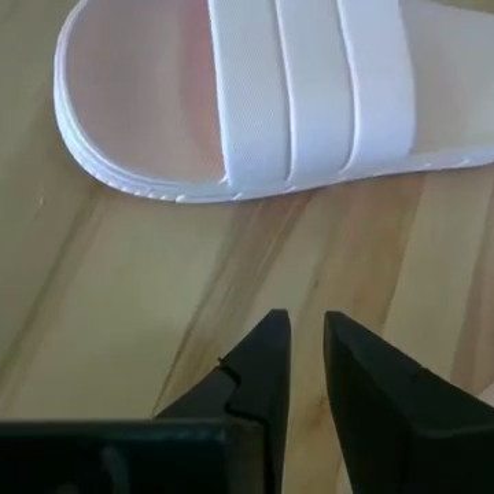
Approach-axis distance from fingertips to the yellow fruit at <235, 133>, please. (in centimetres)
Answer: Not in view.
Locate the pink slide with one point.
Answer: <305, 89>
